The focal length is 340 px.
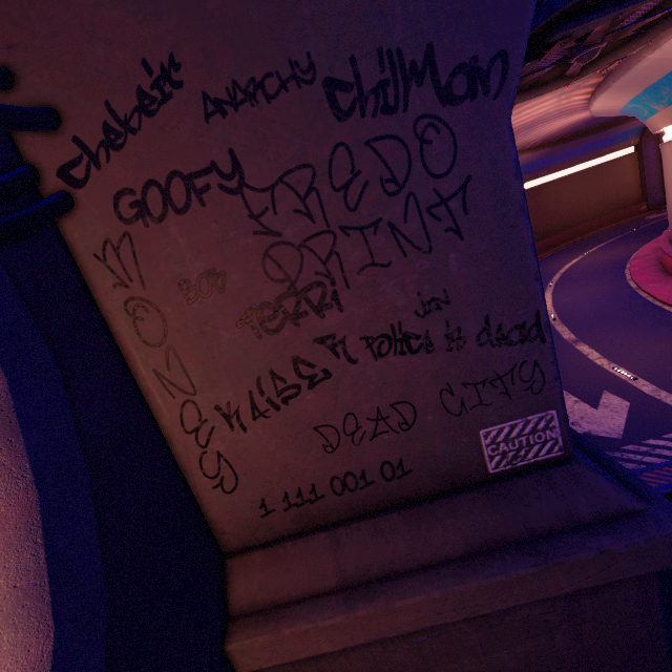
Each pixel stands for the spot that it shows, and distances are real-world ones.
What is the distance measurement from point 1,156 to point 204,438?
333cm

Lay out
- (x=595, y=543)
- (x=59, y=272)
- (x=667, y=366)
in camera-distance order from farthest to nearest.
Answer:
(x=667, y=366), (x=595, y=543), (x=59, y=272)

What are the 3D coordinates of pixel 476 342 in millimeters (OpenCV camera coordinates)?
(1541, 75, 3693)

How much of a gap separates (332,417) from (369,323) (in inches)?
46.5

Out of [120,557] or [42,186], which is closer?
[120,557]

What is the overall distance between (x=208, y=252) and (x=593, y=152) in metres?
54.4

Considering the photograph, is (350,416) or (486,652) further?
(486,652)

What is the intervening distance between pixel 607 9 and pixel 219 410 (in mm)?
11783

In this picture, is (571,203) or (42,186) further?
(571,203)

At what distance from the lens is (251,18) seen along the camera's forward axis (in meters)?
3.00

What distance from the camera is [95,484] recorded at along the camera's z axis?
2.92 m

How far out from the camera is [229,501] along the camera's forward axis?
4.19m

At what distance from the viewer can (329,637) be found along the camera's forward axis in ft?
12.4

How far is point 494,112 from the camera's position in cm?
316

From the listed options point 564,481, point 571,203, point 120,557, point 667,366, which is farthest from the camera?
point 571,203

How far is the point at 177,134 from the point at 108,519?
3576 millimetres

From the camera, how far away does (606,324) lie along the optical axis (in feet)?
57.3

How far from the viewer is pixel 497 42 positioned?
303 cm

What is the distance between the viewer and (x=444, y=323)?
3645mm

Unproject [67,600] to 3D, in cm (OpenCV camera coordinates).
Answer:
(-175, 173, 220)

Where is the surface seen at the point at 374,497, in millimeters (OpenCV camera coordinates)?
(475, 1999, 4168)

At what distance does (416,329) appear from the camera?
3660mm

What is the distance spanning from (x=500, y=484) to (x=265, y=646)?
10.8ft
